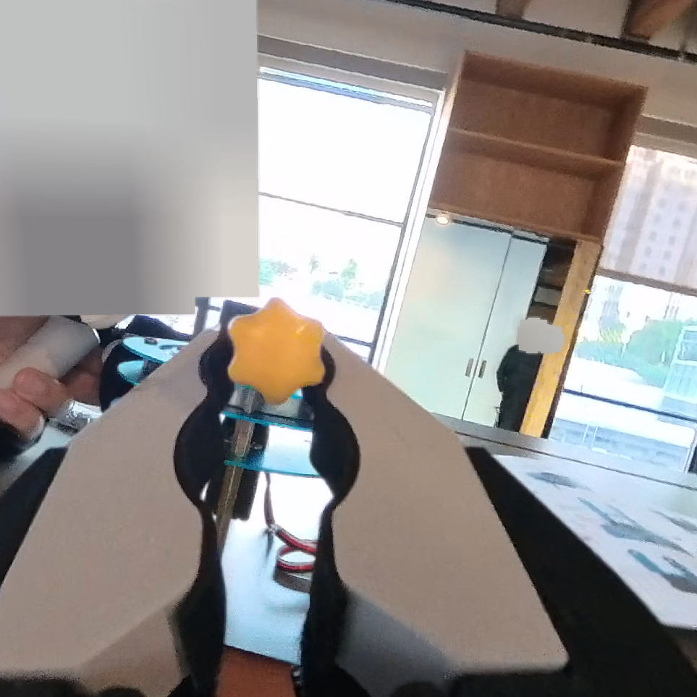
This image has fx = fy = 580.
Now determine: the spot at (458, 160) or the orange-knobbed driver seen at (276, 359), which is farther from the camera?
the spot at (458, 160)
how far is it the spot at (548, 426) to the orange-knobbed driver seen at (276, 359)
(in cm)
around 353.0 cm
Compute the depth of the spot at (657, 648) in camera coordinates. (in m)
around 0.068 m
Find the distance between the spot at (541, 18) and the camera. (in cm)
around 354.7 cm
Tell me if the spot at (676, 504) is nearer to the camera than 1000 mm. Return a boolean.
true
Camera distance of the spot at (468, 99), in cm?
around 352.5 cm
